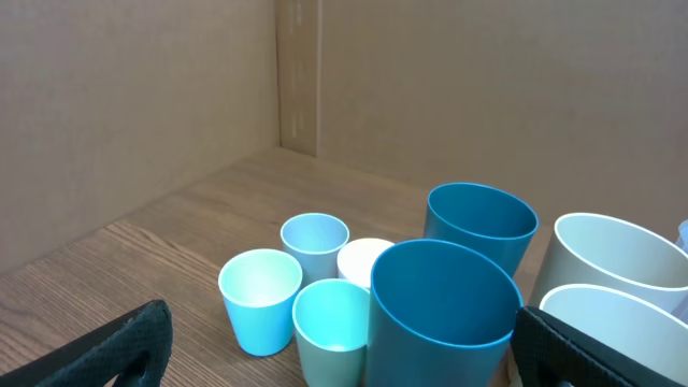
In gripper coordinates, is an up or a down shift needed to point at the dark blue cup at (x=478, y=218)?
down
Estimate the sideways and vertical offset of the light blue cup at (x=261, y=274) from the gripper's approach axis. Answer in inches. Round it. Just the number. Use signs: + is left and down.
(3, 6)
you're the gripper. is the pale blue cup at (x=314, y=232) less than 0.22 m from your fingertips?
No
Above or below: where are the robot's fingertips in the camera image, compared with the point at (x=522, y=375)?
Above
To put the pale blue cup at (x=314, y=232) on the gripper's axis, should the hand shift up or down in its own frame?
down
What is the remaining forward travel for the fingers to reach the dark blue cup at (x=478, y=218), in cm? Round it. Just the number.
22
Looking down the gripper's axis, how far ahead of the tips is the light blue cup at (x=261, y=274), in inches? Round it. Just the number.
9
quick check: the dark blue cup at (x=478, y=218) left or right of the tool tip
right
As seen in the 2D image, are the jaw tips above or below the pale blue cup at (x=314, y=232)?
Below
